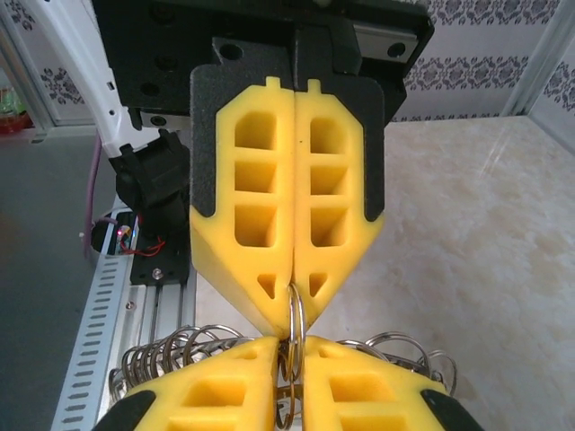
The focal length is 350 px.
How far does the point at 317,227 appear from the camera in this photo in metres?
0.10

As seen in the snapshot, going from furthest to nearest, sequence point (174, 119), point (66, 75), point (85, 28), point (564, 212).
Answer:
point (66, 75)
point (564, 212)
point (85, 28)
point (174, 119)

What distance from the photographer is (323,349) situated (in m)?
0.08

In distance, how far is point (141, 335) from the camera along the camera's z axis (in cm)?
39.6

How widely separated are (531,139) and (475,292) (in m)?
0.44

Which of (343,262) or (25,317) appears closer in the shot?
(343,262)

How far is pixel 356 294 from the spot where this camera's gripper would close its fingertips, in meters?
0.36

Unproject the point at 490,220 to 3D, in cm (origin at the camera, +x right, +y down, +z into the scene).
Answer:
(31.3, 0.2, 54.1)

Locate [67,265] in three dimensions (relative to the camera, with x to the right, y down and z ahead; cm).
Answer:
(-28.6, 6.0, 45.5)

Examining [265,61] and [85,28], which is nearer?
[265,61]

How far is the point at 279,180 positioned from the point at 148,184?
1.134ft

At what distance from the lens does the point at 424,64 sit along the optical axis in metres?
0.73

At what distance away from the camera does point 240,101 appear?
3.52 inches

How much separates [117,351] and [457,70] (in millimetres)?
806

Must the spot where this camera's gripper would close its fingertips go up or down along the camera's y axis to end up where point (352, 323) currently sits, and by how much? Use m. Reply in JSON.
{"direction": "down", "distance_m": 0.087}

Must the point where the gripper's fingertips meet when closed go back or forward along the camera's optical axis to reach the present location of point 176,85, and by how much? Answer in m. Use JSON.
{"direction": "forward", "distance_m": 0.023}

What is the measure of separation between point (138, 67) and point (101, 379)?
360mm

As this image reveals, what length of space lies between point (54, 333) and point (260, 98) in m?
0.42

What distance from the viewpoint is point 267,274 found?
0.09 m

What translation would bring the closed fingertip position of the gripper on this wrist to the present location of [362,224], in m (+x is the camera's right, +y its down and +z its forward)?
(0.019, -0.034, 0.001)

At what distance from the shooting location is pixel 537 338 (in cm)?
40.9

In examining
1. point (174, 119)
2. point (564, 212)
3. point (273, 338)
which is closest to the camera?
point (273, 338)

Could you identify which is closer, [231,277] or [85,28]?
[231,277]

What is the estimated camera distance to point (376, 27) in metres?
0.12

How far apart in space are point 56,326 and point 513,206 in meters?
0.67

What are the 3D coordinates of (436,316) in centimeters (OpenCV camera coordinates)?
(17.9, 11.7, 42.4)

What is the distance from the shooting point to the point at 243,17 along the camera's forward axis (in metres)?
0.10
